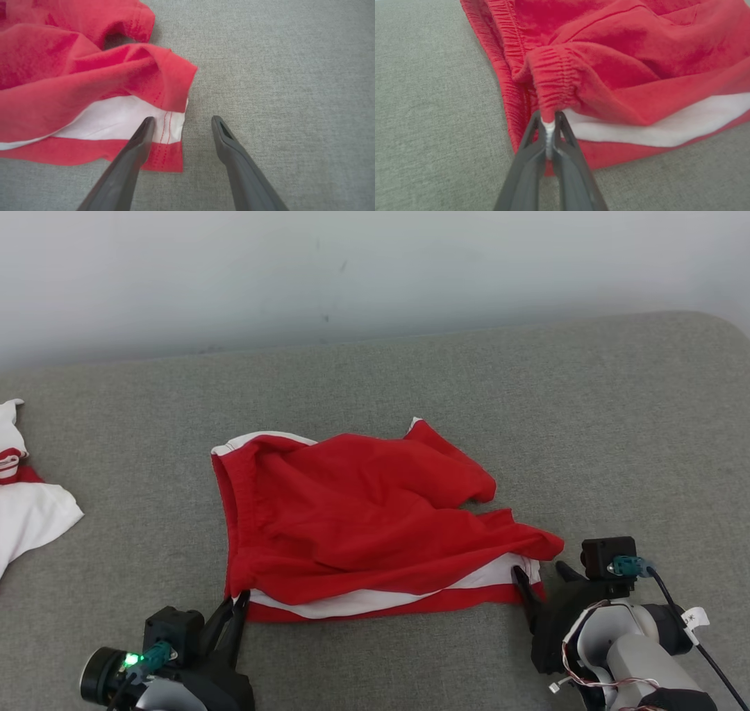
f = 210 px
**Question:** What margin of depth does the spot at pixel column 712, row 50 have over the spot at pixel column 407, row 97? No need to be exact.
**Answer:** 1 in

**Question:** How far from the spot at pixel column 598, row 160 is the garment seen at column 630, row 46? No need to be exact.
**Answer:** 3 in

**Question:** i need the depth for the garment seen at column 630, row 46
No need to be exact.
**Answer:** 6 in

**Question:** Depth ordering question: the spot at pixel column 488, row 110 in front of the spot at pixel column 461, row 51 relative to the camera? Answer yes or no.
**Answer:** Yes

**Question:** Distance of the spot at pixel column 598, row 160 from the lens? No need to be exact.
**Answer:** 5 in

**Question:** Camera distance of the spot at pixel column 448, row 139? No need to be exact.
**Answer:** 5 in

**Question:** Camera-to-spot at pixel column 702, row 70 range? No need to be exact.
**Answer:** 6 in

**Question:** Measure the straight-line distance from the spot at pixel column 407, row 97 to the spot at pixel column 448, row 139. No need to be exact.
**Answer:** 2 in

